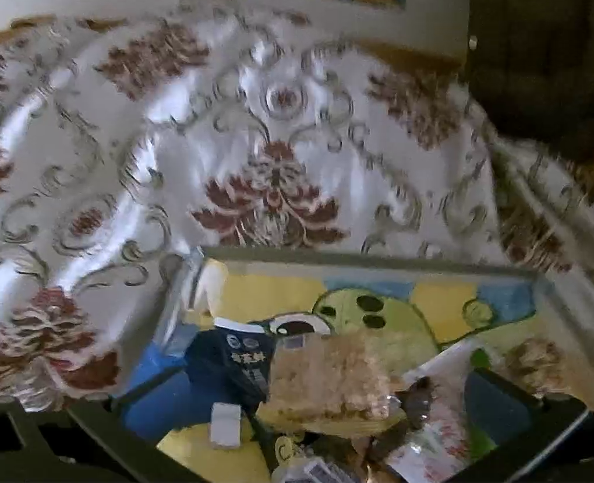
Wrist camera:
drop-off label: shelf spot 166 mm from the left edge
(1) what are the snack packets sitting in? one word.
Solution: tray
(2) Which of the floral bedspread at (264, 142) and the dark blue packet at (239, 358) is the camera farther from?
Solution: the floral bedspread
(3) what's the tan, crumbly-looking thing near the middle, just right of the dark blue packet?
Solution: a clear-wrapped tan snack block
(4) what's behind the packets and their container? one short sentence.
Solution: there's a pale fabric with a dark red floral pattern behind them.
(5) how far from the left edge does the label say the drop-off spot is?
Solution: 166 mm
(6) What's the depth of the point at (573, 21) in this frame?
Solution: 554 millimetres
